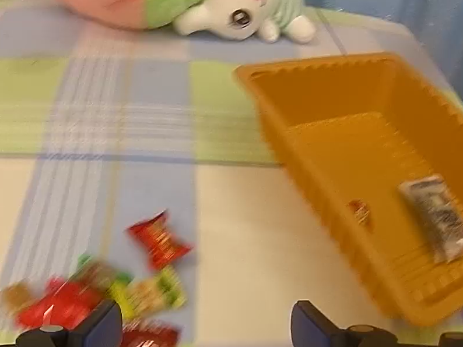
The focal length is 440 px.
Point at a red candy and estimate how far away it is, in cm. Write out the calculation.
Location: (161, 245)
Opposite edges: (146, 221), (174, 261)
Span in pixels = √((174 − 146)² + (261 − 221)²) = 49 px
True span ≈ 3.7 cm
Depth = focal length × true span ÷ span in pixels = 440 × 3.7 ÷ 49 = 33.2 cm
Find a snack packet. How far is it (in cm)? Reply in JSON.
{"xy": [452, 240], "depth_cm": 32.6}
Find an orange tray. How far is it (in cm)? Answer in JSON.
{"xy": [355, 127], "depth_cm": 44.6}
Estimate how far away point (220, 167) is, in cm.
39.1
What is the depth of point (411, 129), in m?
0.430
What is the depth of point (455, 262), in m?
0.336
